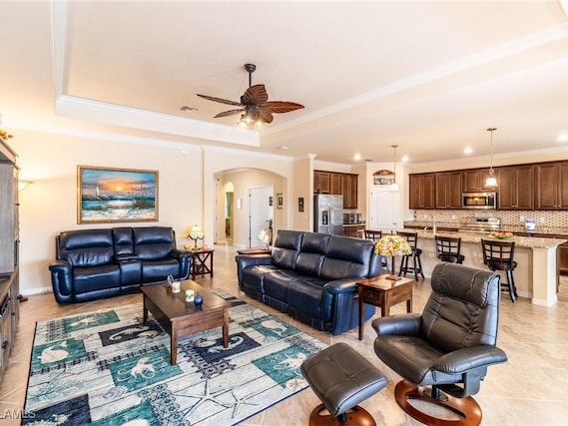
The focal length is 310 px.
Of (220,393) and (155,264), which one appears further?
(155,264)

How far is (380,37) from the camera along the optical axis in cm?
276

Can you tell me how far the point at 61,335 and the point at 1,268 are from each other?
3.14ft

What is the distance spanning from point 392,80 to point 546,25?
4.67 feet

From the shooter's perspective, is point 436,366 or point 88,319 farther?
point 88,319

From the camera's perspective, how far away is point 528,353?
294 cm

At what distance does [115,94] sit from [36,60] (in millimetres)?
1370

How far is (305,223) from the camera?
744 cm

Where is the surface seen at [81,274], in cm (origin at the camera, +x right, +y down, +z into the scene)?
(-286, 88, 435)

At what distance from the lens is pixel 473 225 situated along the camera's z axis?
7.54 metres

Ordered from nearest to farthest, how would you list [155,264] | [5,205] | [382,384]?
[382,384] → [5,205] → [155,264]

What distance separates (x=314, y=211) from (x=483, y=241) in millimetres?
3814

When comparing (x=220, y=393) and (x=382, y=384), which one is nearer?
(x=382, y=384)

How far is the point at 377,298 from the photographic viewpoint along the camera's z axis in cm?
306

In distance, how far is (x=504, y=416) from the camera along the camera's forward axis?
2.08 m

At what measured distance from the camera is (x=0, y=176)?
280 cm

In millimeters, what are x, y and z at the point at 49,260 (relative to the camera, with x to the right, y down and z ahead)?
(-3803, 779, 5006)

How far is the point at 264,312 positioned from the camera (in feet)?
13.2

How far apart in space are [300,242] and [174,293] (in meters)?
1.97

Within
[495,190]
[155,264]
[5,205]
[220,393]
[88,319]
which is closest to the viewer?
[220,393]

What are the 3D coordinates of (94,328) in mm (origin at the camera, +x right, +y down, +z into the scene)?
(-2159, 1320, 3511)

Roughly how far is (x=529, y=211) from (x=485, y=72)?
5303 mm

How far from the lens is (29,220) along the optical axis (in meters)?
4.86
